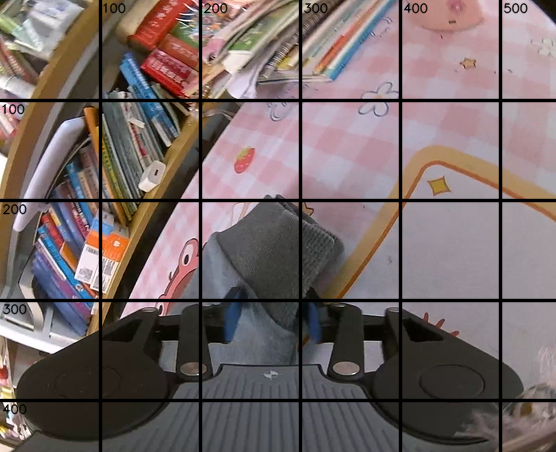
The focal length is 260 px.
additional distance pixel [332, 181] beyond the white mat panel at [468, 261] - 9.1 cm
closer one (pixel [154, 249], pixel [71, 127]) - pixel [71, 127]
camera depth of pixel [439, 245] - 12.1 cm
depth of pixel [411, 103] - 16.4 cm
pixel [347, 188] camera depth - 18.4 cm
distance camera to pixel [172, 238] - 38.4 cm
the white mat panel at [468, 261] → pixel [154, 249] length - 44.8 cm
